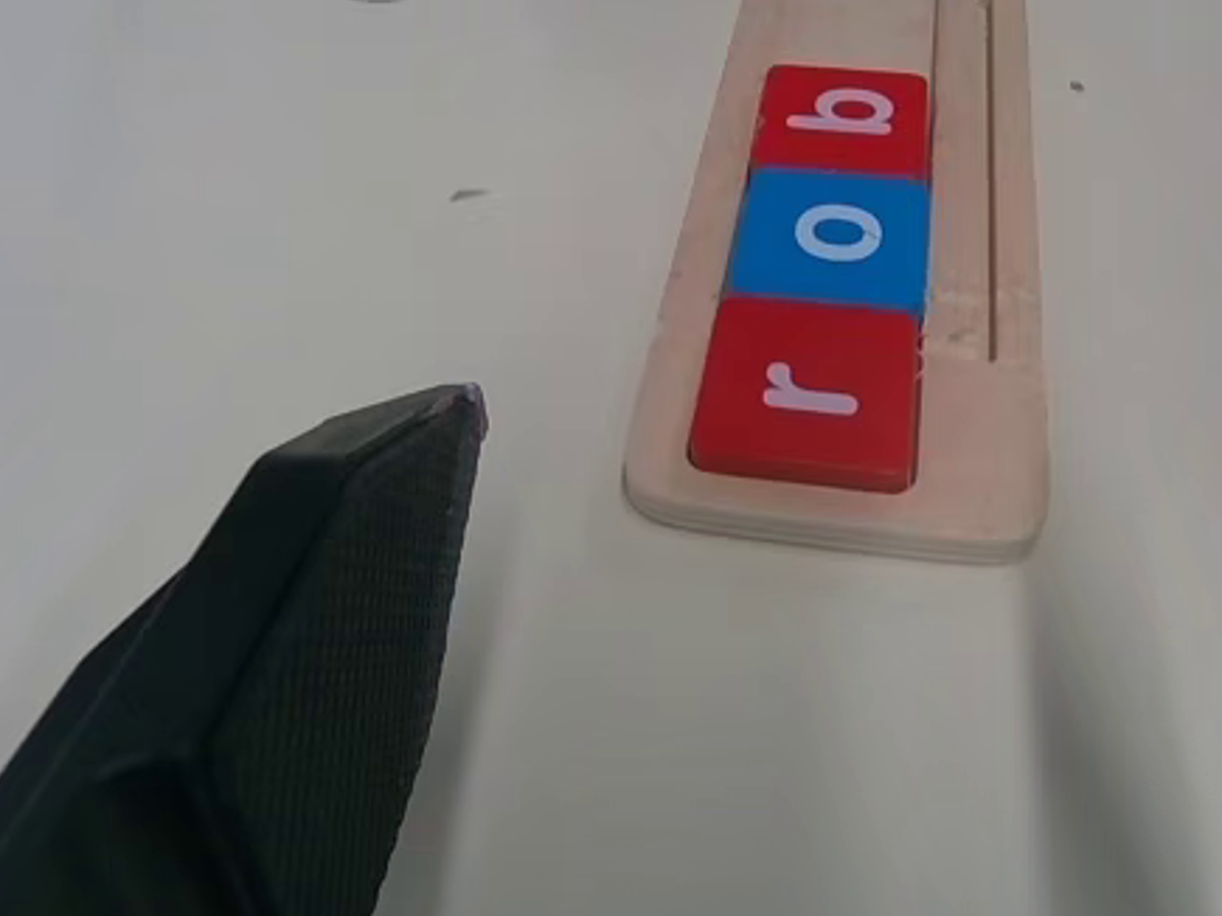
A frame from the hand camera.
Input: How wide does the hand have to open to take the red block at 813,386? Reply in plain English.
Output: Around 31 mm, I'd say.
